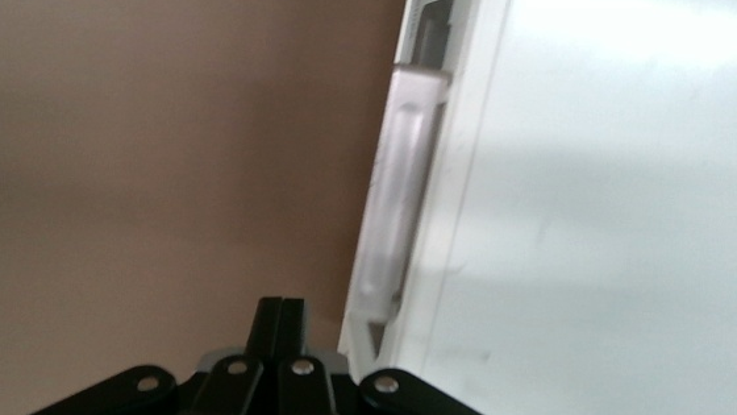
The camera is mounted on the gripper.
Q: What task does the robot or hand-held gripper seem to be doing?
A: Possibly opening or closing a door or drawer
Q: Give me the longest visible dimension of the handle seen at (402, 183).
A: 0.131 m
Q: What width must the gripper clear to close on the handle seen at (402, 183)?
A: 0.026 m
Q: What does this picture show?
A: A black gripper with metal screws is at the bottom of the view, near the edge of a white panel with a long, pale, handle-like piece, beside a plain brown surface.
